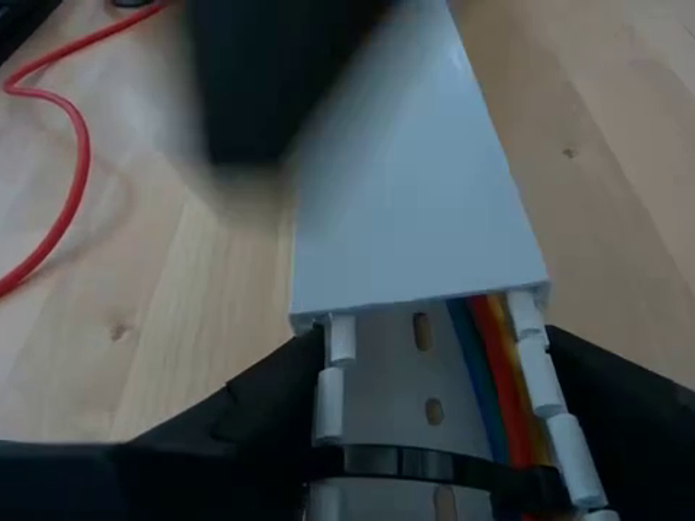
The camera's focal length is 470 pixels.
**Question:** Pixel (613, 394) is how far from the camera, in mm? Just the number.
**Answer:** 71

**Question:** In this picture, how far from the camera is pixel (236, 327), in mm? Just the number.
**Answer:** 157

**Question:** Give a pixel on a white channel, and its distance along the optical axis in mm.
**Answer:** (409, 188), 115 mm

